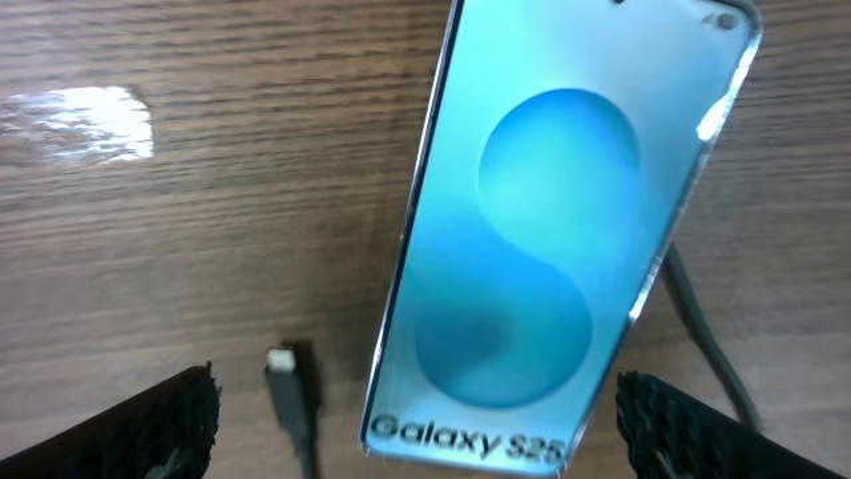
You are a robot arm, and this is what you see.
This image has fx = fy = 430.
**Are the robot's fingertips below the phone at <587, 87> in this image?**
Yes.

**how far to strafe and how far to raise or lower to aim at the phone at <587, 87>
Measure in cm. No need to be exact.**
Roughly 4 cm right and 6 cm up.

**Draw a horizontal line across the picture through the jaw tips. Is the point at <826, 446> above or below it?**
In the picture, the point at <826, 446> is below the jaw tips.

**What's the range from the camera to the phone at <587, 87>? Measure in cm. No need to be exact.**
Estimated at 10 cm.

